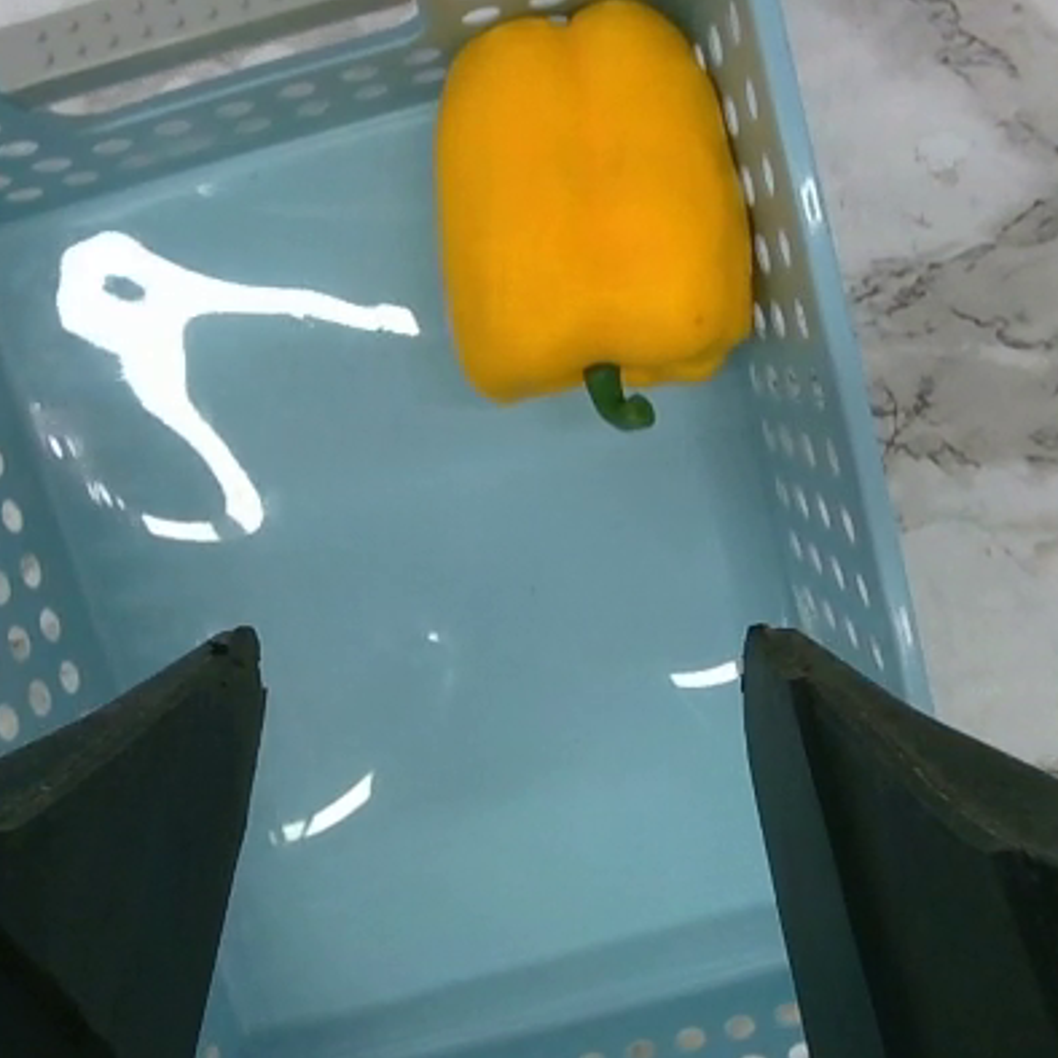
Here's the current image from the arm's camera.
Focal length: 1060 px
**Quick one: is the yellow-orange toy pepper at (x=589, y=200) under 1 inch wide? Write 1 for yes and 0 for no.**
0

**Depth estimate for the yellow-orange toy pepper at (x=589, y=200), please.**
roughly 212 millimeters

